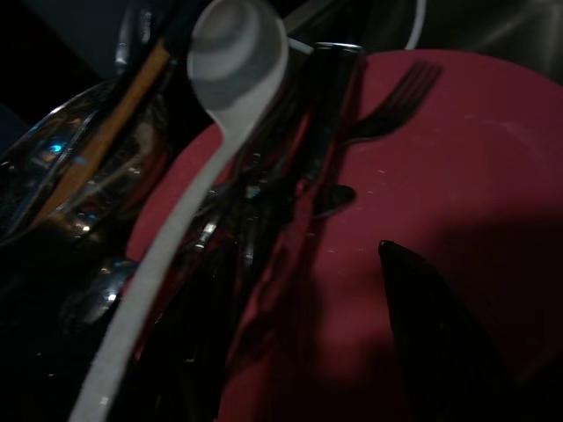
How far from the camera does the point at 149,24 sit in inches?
9.91

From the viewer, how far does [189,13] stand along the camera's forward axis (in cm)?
18.0

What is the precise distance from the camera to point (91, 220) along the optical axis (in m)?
0.22

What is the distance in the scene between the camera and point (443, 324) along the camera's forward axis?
7.2 cm

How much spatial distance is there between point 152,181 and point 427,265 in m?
0.20

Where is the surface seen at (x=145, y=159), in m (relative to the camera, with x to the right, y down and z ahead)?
(-0.090, -0.037, 0.231)

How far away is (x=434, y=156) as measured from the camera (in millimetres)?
161

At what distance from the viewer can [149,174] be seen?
23.2 centimetres

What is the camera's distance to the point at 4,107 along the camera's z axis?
37.7 cm

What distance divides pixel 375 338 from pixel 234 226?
0.08m

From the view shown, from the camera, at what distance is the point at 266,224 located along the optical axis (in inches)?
6.03

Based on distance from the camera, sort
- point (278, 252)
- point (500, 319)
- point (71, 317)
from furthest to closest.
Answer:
point (71, 317), point (278, 252), point (500, 319)

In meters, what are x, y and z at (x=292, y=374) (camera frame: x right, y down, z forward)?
(0.004, 0.062, 0.134)

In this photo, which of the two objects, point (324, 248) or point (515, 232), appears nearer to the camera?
point (515, 232)

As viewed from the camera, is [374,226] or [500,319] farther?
[374,226]

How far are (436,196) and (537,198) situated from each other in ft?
0.12

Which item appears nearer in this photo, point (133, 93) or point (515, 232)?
point (515, 232)

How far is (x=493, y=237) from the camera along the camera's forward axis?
129 millimetres

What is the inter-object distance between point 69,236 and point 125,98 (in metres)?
0.09

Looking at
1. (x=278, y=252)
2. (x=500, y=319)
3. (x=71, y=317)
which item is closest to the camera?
(x=500, y=319)

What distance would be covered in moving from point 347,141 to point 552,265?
0.11m

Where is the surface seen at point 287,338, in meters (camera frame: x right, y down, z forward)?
(0.003, 0.051, 0.144)
